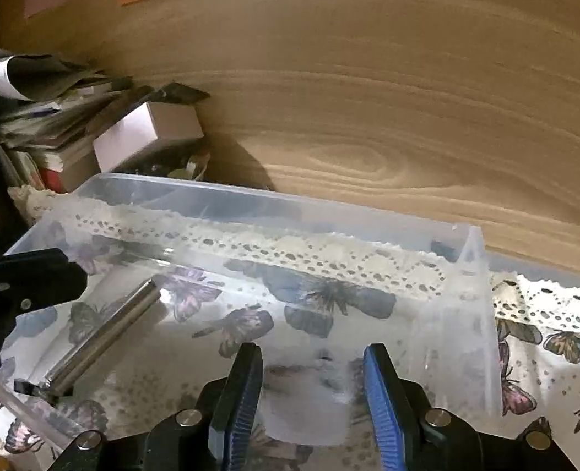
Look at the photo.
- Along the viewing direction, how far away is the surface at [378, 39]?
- Looking through the camera, the surface at [378, 39] is about 0.215 metres away.
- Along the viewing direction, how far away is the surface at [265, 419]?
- Looking through the camera, the surface at [265, 419] is about 0.154 metres away.
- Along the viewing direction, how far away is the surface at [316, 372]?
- Looking through the camera, the surface at [316, 372] is about 0.176 metres away.
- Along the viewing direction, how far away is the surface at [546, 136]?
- Looking through the camera, the surface at [546, 136] is about 0.204 metres away.
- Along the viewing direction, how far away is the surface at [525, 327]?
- Looking through the camera, the surface at [525, 327] is about 0.190 metres away.
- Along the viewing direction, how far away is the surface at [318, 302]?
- Looking through the camera, the surface at [318, 302] is about 0.218 metres away.
